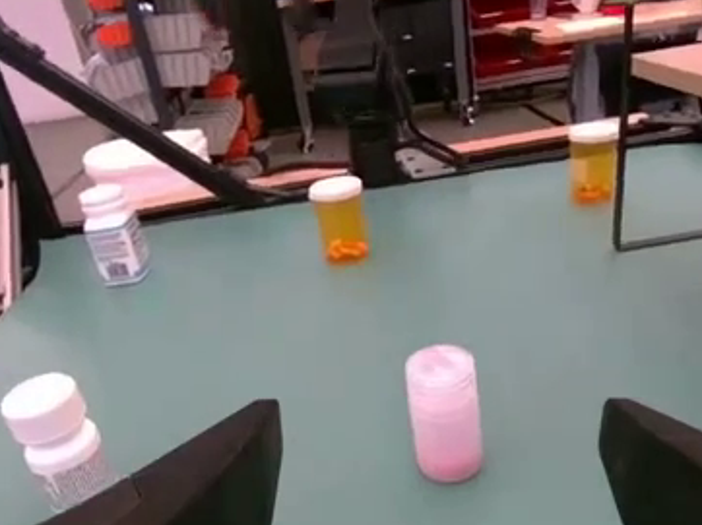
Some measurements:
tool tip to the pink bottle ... 17.8 cm.
